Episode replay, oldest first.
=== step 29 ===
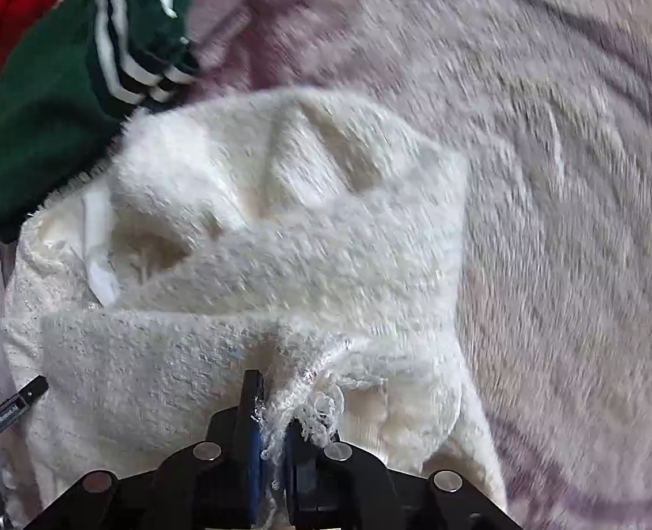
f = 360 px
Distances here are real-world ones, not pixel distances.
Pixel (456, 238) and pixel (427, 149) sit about 44mm from each other.
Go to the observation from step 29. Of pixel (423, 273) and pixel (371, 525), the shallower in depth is pixel (371, 525).
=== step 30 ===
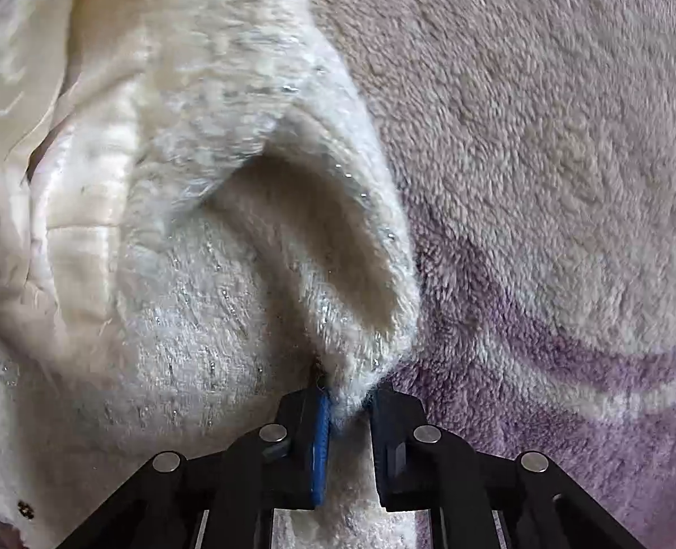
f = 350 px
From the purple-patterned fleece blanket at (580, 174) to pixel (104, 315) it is 151mm.
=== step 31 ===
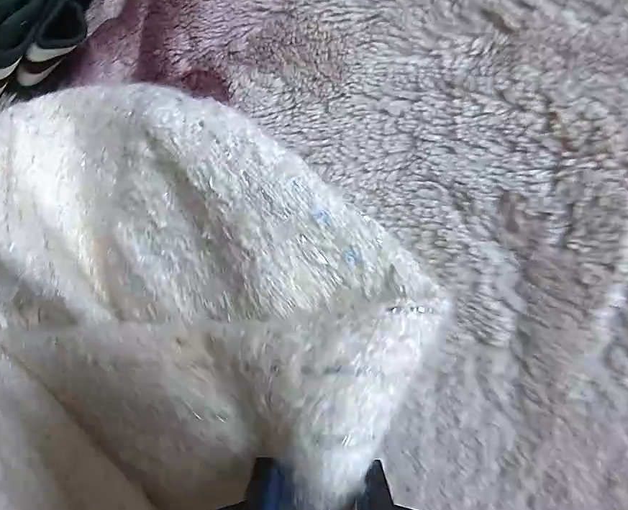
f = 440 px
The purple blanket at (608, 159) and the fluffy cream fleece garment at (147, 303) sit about 123mm from each other.
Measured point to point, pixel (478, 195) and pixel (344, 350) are 52mm apart.
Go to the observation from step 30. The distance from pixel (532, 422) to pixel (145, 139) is 150mm.
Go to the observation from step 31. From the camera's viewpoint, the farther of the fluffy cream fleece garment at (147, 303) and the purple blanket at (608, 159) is the fluffy cream fleece garment.
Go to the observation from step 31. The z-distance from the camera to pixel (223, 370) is 101mm.
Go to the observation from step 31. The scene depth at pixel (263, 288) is 103mm.
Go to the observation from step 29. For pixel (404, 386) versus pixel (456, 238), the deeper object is pixel (456, 238).
